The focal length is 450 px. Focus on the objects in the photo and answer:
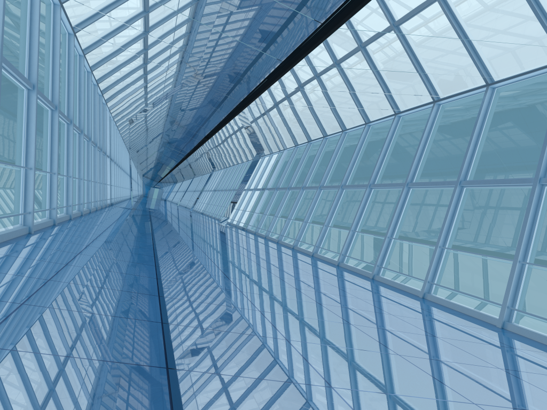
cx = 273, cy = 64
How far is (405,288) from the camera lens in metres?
8.97

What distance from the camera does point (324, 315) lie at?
194 inches

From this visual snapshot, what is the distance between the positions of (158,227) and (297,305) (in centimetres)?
948

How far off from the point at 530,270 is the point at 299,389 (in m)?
48.5

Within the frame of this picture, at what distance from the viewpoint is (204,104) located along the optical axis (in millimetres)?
13685

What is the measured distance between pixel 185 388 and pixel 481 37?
20.0 ft

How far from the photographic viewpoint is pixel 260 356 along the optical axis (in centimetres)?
310

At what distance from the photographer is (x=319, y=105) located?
12.2 m

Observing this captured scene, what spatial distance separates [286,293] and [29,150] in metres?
4.62

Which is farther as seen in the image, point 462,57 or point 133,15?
point 133,15

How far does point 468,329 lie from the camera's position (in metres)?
5.80

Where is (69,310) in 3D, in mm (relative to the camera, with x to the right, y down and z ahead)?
(-1493, 1805, 3305)

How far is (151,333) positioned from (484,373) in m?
2.78

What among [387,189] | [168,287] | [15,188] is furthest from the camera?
[387,189]

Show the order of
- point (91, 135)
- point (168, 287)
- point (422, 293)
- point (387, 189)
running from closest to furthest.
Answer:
1. point (168, 287)
2. point (422, 293)
3. point (91, 135)
4. point (387, 189)

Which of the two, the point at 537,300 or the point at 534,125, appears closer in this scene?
the point at 537,300

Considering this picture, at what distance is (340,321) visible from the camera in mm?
4771

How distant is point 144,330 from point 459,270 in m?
41.7

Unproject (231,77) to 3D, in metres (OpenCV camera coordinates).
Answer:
(-0.94, 0.29, 10.19)

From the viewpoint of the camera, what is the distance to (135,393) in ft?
7.12

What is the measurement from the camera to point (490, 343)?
518 cm

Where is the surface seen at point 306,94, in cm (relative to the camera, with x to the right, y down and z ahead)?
(80, 73, 1080)
